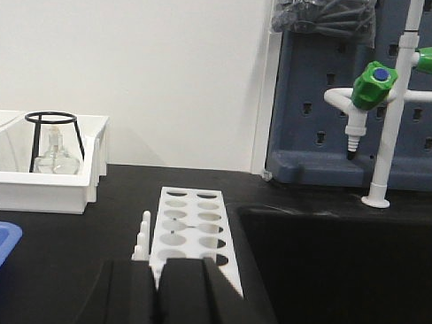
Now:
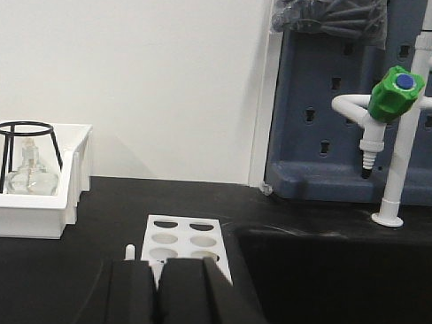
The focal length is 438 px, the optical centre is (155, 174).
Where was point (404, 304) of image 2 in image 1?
[389, 276]
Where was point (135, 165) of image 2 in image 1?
[147, 153]
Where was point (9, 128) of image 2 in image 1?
[37, 117]
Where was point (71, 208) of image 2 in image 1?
[92, 187]
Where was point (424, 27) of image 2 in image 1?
[407, 27]
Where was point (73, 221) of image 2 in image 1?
[94, 199]
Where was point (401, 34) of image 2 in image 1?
[389, 34]
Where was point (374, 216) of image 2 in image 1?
[363, 199]
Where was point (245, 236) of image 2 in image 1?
[246, 214]
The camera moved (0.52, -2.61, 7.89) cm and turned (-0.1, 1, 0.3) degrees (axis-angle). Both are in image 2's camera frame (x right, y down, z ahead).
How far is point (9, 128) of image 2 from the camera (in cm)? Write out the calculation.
Match in image 1: (37, 117)
Lens distortion: small
Without the rotation = (37, 117) rotated by (0.1, -1, -0.3) degrees = (28, 117)
Parallax in x = 28 - 9 = 19 px
Pixels from centre = 28 - 155 = -127 px
Depth = (focal length · move right - pixels from centre · move ahead) / parallax = (438 · 0.52 - (-127) · 7.89) / 19 = (227.76 - (-1002.03)) / 19 = 1229.79 / 19 = 64.7 cm
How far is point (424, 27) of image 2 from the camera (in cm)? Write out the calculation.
Match in image 1: (407, 27)
Lens distortion: small
Without the rotation = (407, 27) rotated by (0.1, -1, -0.3) degrees = (396, 26)
Parallax in x = 396 - 424 = -28 px
Pixels from centre = 396 - 155 = 241 px
Depth = (focal length · move right - pixels from centre · move ahead) / parallax = (438 · 0.52 - 241 · 7.89) / (-28) = (227.76 - 1901.49) / (-28) = -1673.73 / (-28) = 59.8 cm
